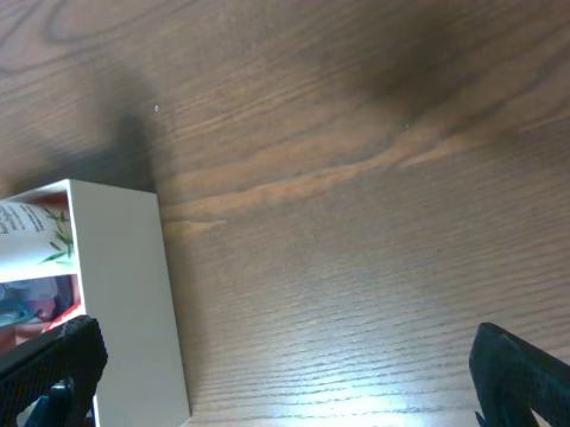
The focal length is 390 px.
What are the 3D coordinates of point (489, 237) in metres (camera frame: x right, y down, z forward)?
(0.132, 0.016, 0.249)

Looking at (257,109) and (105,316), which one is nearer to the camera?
(105,316)

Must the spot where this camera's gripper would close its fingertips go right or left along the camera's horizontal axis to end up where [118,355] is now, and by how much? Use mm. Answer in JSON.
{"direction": "left", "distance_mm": 108}

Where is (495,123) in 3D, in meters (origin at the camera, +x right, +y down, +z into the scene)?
(0.138, -0.059, 0.251)

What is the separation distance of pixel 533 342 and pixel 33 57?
50.6 centimetres

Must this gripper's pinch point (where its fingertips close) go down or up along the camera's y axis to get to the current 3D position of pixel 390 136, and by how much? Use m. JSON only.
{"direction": "up", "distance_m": 0.089}

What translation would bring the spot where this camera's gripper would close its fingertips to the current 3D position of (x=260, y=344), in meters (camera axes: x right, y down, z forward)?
(-0.018, 0.066, 0.200)

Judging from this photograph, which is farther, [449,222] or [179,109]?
[179,109]

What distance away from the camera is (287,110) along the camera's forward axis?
0.982ft

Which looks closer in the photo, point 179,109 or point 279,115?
point 279,115

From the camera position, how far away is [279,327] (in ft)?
0.95

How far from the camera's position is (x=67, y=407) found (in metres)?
0.08

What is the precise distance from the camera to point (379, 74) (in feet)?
0.91

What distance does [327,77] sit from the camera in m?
0.29

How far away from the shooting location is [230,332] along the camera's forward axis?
30.3 cm

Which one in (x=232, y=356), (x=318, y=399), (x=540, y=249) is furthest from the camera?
(x=232, y=356)

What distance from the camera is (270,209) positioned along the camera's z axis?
29.9 centimetres

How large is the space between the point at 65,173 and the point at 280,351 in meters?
0.27

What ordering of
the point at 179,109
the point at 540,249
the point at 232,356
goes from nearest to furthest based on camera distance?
the point at 540,249 < the point at 232,356 < the point at 179,109

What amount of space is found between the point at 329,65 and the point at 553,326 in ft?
0.76

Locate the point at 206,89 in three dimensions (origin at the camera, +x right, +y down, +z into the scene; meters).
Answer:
(-0.067, -0.105, 0.324)

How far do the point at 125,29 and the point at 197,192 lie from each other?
0.18 meters

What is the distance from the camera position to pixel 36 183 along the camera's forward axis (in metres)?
0.38

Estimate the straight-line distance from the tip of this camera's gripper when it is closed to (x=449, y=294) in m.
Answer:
0.19

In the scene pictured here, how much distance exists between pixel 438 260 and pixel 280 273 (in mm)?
112

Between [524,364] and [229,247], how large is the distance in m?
0.25

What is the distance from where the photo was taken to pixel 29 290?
313 mm
